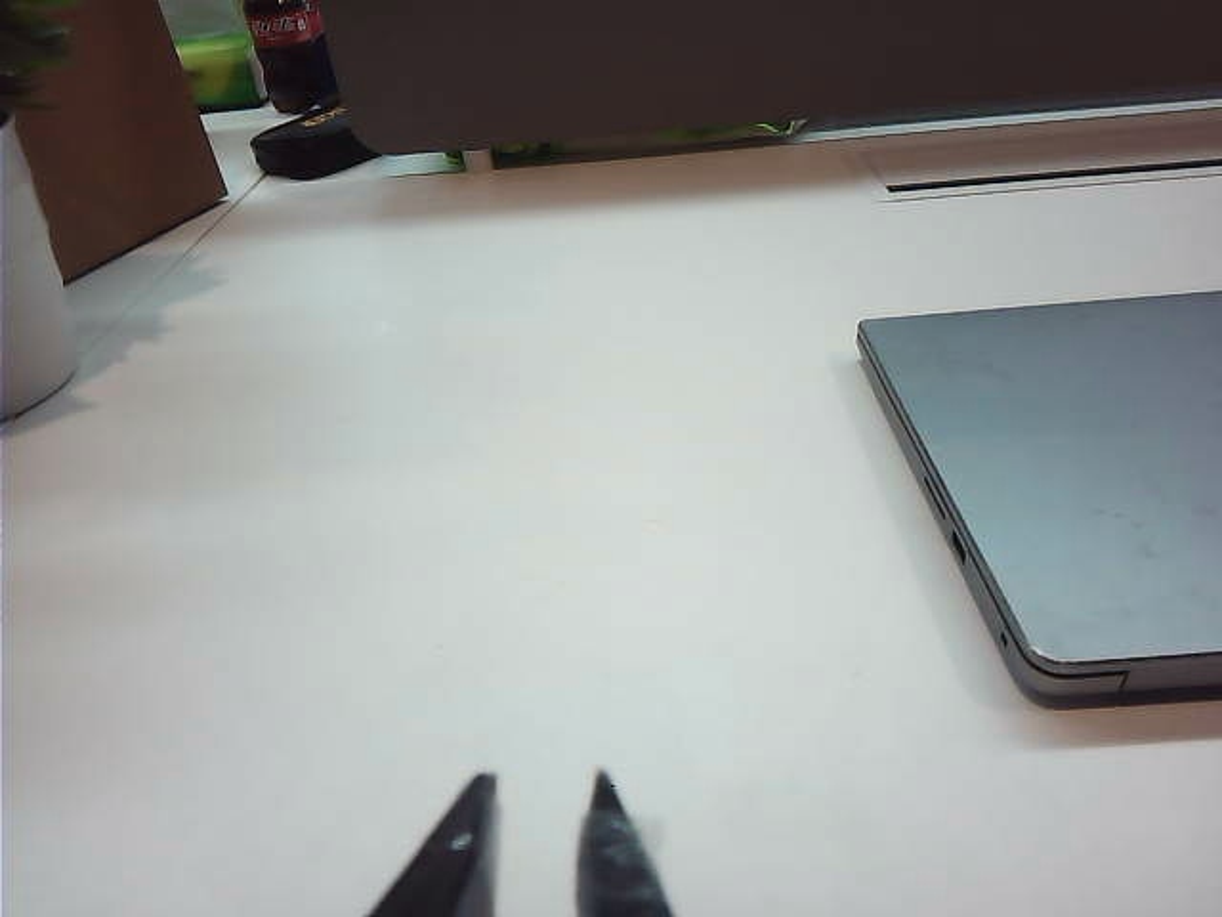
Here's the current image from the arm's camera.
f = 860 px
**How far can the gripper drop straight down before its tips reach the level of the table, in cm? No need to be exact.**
14 cm

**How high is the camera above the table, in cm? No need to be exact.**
23 cm

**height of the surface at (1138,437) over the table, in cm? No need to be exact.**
2 cm

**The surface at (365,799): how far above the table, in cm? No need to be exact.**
0 cm

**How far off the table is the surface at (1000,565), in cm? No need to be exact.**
2 cm

